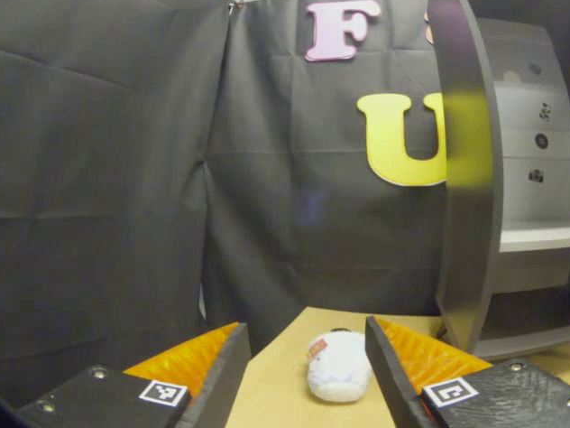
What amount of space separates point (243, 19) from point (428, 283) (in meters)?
1.37

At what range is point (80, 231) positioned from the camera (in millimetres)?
578

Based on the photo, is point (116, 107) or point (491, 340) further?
point (116, 107)

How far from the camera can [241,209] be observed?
94.1cm

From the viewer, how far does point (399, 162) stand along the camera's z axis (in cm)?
78.7

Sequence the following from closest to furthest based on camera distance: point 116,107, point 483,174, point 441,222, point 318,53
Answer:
1. point 483,174
2. point 116,107
3. point 441,222
4. point 318,53

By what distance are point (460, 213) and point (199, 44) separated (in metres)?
1.06

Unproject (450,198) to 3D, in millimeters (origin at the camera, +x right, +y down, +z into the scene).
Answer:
(378, -31, 583)

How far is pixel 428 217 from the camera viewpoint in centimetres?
76.7

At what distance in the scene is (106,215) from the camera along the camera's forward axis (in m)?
0.64

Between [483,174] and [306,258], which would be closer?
[483,174]

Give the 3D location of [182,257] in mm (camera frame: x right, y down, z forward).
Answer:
(-320, 162, 858)

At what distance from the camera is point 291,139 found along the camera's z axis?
89.9 centimetres

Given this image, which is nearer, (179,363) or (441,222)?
(179,363)

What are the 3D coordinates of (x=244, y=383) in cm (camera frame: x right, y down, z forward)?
(-8.9, 40.4, 50.2)

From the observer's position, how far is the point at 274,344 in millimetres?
680

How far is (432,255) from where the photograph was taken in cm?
77.0

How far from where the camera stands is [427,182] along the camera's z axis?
754 millimetres

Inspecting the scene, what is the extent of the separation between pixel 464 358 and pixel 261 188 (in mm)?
859

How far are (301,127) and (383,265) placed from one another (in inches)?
21.98

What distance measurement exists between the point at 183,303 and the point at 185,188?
1.385 ft

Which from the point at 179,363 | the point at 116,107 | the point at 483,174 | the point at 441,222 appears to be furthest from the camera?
the point at 441,222

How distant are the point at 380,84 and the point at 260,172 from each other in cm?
51.7
